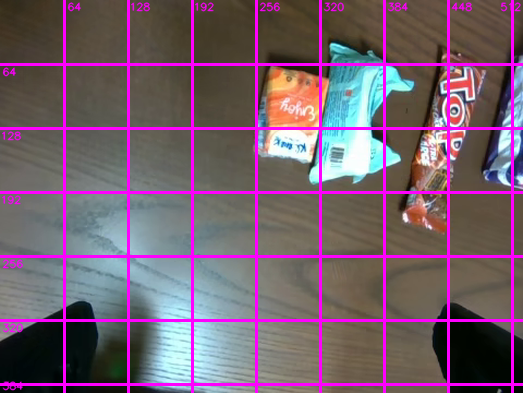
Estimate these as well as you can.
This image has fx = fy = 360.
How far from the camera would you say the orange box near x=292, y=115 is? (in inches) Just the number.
11.7
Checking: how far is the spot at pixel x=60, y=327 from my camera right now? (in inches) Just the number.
3.2
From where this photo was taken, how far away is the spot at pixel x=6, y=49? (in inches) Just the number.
10.9
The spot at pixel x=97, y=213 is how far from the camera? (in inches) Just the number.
12.2
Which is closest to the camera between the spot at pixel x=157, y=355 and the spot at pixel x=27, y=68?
spot at pixel x=27, y=68
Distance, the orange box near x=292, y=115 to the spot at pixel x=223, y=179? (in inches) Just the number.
3.4
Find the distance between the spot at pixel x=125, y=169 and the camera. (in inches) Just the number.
12.2
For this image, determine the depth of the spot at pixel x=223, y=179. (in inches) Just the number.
13.0
